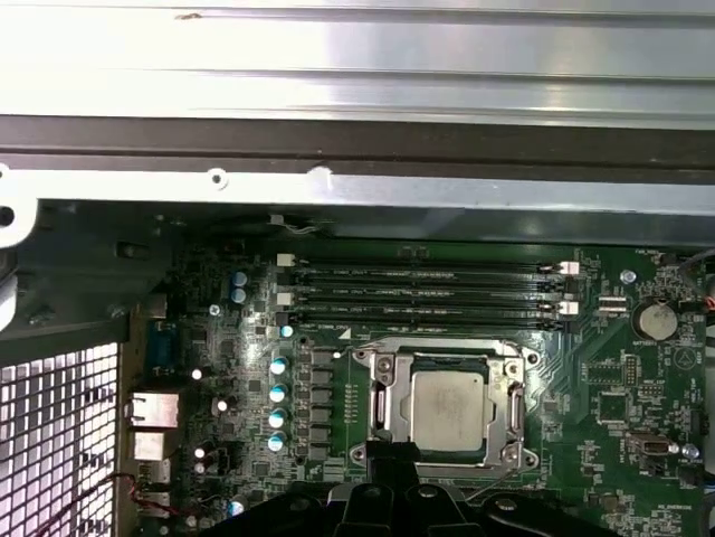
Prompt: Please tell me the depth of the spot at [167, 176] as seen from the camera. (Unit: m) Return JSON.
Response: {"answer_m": 0.098}

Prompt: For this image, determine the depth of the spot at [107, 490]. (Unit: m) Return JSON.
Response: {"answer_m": 0.205}

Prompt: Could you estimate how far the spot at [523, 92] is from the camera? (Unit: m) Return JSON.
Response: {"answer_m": 0.267}

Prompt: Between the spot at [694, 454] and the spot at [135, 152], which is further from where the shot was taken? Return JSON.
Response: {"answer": "spot at [694, 454]"}

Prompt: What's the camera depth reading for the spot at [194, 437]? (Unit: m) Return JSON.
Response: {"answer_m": 0.244}

